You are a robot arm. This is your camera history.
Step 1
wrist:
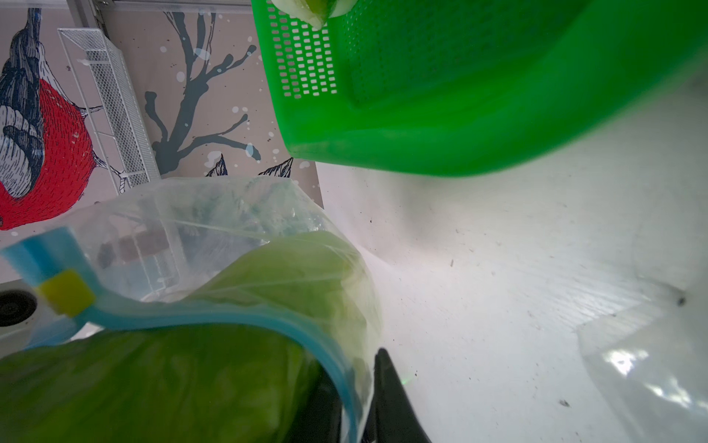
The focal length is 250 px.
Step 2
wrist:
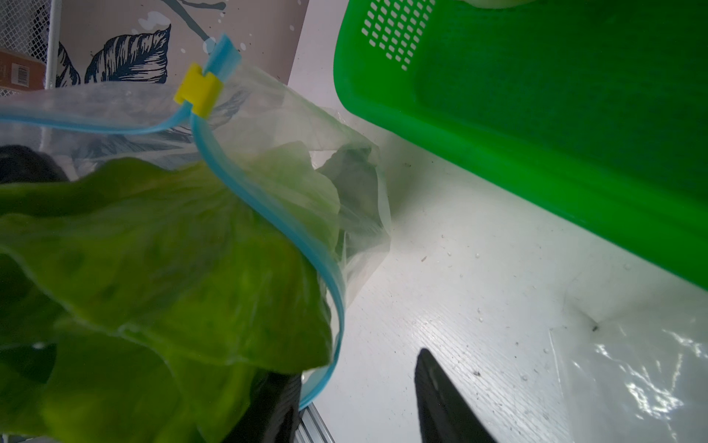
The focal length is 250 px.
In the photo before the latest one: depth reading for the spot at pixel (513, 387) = 196 millimeters.
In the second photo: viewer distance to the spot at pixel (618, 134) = 178 millimeters.
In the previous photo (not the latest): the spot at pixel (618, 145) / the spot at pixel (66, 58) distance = 773 millimeters.
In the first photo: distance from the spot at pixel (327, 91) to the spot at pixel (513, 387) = 354 millimeters.
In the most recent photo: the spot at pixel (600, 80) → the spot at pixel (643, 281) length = 138 millimeters.
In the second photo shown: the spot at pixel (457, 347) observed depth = 246 millimeters.
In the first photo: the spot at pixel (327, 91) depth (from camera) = 333 millimeters.
